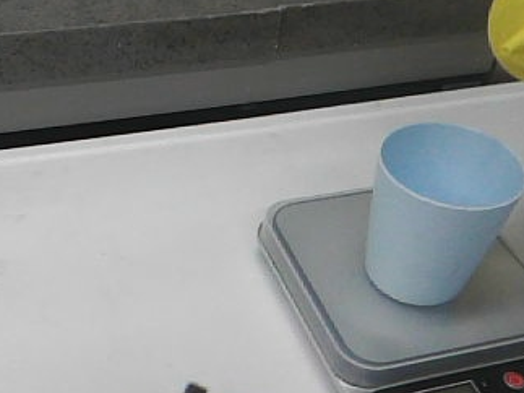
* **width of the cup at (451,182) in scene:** 0.066m
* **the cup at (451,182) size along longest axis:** 0.099m
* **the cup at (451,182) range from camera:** 0.457m
